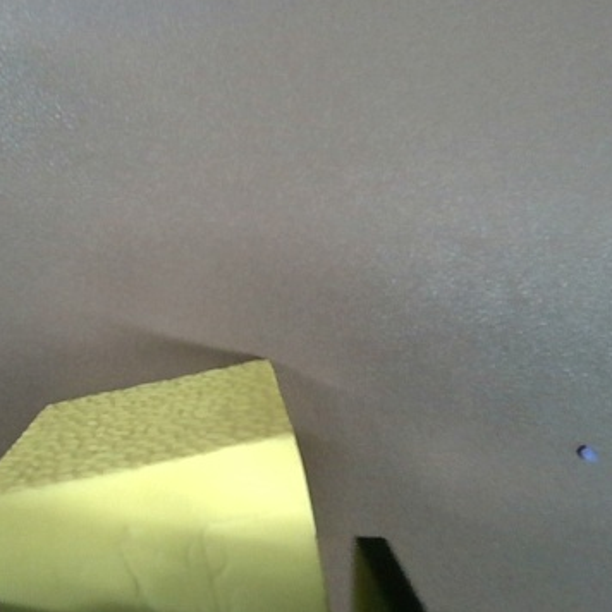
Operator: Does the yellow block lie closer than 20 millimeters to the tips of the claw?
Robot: nope
